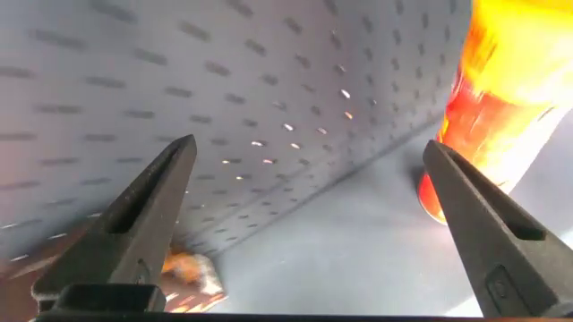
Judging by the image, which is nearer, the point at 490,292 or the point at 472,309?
the point at 490,292

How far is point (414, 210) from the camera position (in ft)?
0.901

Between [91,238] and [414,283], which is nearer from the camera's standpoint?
[91,238]

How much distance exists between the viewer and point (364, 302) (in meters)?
0.242

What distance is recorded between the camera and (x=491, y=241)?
0.084 metres

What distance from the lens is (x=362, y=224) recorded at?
0.277 metres

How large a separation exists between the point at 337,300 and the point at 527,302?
19.4 cm

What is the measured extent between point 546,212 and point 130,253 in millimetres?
319

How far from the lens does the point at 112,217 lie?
0.083 metres

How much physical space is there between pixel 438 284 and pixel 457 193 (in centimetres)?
17.5

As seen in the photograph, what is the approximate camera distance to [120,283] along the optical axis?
0.213 ft

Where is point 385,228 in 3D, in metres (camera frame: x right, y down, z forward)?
(0.091, 0.059, 0.271)

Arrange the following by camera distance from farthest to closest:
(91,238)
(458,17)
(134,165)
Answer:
(458,17), (134,165), (91,238)

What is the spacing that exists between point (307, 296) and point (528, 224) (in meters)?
0.201

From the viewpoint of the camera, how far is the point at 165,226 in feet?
0.320

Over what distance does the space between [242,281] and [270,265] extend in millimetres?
30

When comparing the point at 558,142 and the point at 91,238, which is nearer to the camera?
the point at 91,238

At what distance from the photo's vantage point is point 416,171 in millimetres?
295

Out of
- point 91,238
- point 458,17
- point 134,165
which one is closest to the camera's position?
point 91,238

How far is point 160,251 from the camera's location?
0.095 m

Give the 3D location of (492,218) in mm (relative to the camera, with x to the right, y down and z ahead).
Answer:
(59, 16, 84)

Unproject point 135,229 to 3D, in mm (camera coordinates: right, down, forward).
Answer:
(-41, 18, 80)

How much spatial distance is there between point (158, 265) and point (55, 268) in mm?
29
